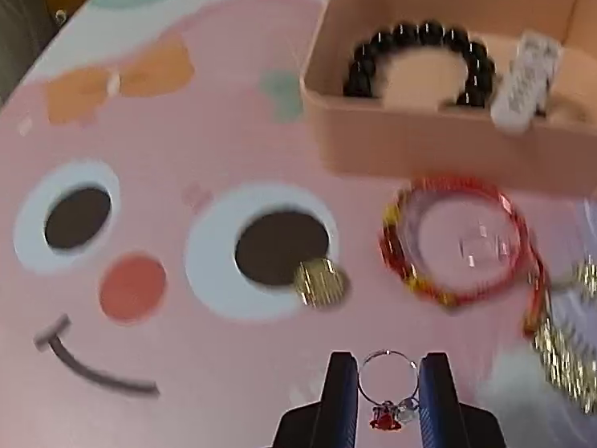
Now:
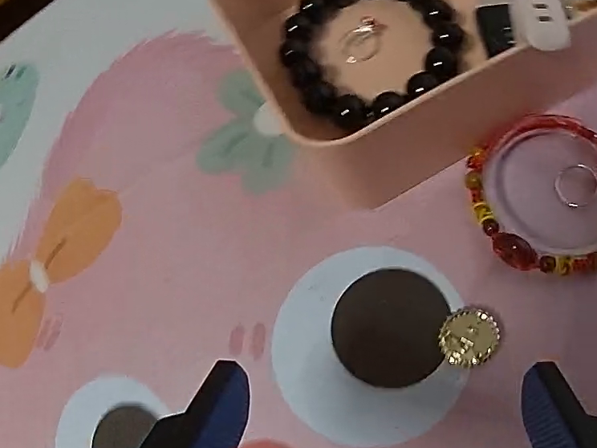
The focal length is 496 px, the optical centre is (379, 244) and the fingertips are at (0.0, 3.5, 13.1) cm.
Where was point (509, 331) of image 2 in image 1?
[350, 301]
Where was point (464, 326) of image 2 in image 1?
[319, 272]
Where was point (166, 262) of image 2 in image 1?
[190, 124]
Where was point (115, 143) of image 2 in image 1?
[221, 39]
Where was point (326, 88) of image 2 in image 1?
[365, 84]
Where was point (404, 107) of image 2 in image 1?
[381, 108]
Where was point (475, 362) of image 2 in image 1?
[310, 301]
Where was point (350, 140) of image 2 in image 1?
[333, 107]
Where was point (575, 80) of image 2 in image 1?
[539, 181]
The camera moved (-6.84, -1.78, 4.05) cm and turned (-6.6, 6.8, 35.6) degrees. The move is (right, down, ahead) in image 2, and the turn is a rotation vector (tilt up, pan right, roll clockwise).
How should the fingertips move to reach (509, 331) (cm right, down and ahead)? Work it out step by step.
Match in image 1: (350, 301)
Lens distortion: small
With the camera's turn undone = (350, 301) rotated by (6.6, -6.8, -35.6) degrees = (316, 271)
Shift in x = 316 - 509 = -193 px
Pixels from centre = 316 - 379 = -63 px
Depth = (focal length * move right - pixels from centre * move ahead) / shift = (496 * (-6.84) - (-63) * 4.05) / (-193) = (-3392.64 - (-255.15)) / (-193) = -3137.49 / (-193) = 16.3 cm
Right of the camera = (x - centre x) * depth / focal length = (509 - 379) * 16.3 / 496 = 4.3 cm
Down from the camera = (y - centre y) * depth / focal length = (331 - 244) * 16.3 / 496 = 2.9 cm
Offset = (right, down, depth) - fingertips = (4.3, 2.9, 16.3) - (0.0, 3.5, 13.1) = (4.3, -0.6, 3.2) cm
Would the fingertips close on that exact spot? no
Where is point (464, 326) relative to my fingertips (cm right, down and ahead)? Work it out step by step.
Match in image 1: (319, 272)
Lens distortion: small
With the camera's turn undone = (319, 272) rotated by (6.6, -6.8, -35.6) degrees = (273, 266)
Shift in x = 273 - 464 = -191 px
Pixels from centre = 273 - 379 = -106 px
Depth = (focal length * move right - pixels from centre * move ahead) / shift = (496 * (-6.84) - (-106) * 4.05) / (-191) = (-3392.64 - (-429.3)) / (-191) = -2963.34 / (-191) = 15.5 cm
Right of the camera = (x - centre x) * depth / focal length = (464 - 379) * 15.5 / 496 = 2.7 cm
Down from the camera = (y - centre y) * depth / focal length = (326 - 244) * 15.5 / 496 = 2.6 cm
Offset = (right, down, depth) - fingertips = (2.7, 2.6, 15.5) - (0.0, 3.5, 13.1) = (2.7, -0.9, 2.4) cm
Would the fingertips close on that exact spot? no
